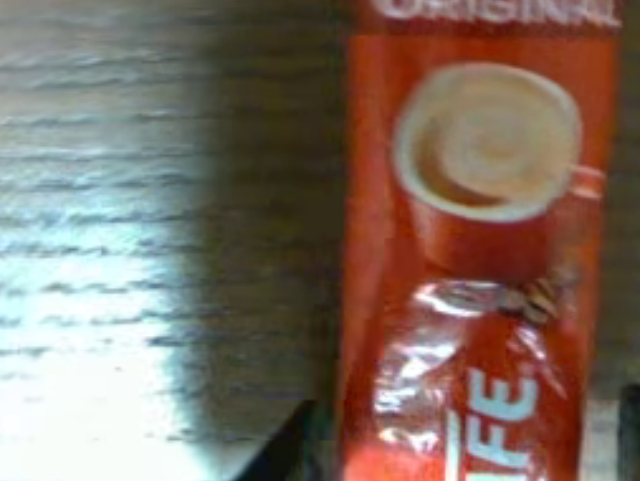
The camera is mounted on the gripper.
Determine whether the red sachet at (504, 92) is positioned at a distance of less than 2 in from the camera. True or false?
False

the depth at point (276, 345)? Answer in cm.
Around 10.3 cm

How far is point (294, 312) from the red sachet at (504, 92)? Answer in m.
Around 0.040 m

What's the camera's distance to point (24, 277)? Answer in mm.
Around 102 mm

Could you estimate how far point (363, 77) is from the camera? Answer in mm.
Around 79 mm

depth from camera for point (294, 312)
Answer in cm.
Around 10.1 cm

